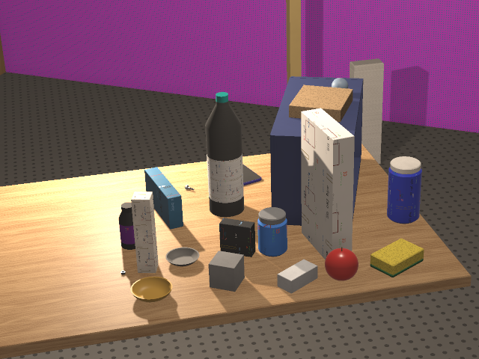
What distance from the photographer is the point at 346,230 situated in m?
2.167

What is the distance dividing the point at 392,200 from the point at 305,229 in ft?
0.743

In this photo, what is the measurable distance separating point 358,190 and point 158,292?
0.673 meters

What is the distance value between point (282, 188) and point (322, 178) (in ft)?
0.677

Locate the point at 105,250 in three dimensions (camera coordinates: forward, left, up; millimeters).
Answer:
(2296, 316, -169)

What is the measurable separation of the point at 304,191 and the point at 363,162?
459 millimetres

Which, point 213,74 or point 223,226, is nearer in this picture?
point 223,226

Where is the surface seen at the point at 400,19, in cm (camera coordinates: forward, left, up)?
(471.3, -78.2, 77.5)

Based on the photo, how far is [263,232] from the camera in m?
2.219

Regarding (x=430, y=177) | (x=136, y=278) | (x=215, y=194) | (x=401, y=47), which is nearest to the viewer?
(x=136, y=278)

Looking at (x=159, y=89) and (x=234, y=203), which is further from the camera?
(x=159, y=89)

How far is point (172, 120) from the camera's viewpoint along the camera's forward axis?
507.3 cm

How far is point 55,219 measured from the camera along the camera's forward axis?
8.015 feet

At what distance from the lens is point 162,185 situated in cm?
240.6

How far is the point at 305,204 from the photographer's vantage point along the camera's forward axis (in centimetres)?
228.1

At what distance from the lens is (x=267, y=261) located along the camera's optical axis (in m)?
2.230

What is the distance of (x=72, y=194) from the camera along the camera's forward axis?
2.566 meters
